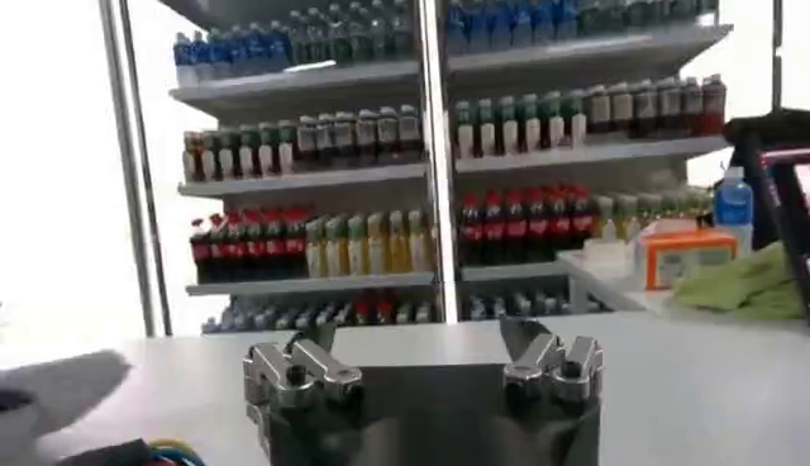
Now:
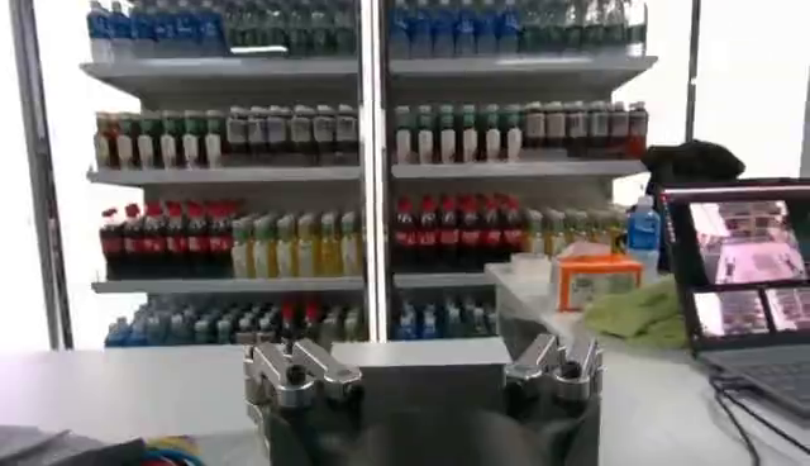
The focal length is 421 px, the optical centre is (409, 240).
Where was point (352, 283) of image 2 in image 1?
[422, 278]
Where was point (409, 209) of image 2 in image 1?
[474, 204]
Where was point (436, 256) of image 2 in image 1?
[503, 248]
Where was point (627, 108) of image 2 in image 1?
[700, 83]
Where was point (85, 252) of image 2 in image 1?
[179, 260]
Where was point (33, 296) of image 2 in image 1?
[133, 304]
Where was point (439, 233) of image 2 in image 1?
[506, 225]
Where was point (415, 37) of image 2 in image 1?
[472, 33]
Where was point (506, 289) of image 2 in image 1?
[582, 275]
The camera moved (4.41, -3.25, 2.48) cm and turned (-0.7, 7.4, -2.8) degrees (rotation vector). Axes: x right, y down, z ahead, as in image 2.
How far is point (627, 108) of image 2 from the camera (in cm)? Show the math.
Same point in image 1: (700, 83)
Lens distortion: small
Without the rotation = (700, 83) rotated by (0.7, -7.4, 2.8) degrees = (634, 101)
Parallax in x = 634 - 627 = 7 px, too small to triangulate
Depth ≈ 140.0 cm
